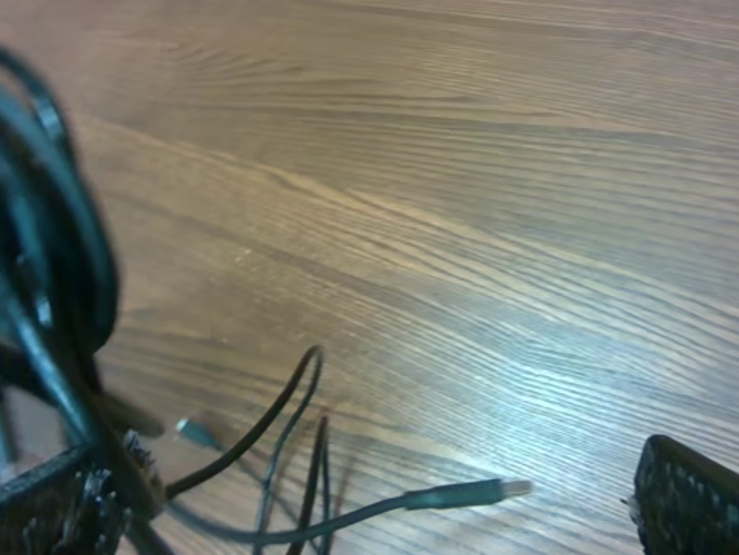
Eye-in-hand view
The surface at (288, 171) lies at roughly 47.2 centimetres from the camera.
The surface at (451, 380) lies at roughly 35.6 centimetres from the camera.
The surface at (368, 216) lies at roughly 42.8 centimetres from the camera.
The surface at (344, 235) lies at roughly 42.8 centimetres from the camera.
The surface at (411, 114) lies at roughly 45.7 centimetres from the camera.
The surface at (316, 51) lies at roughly 52.4 centimetres from the camera.
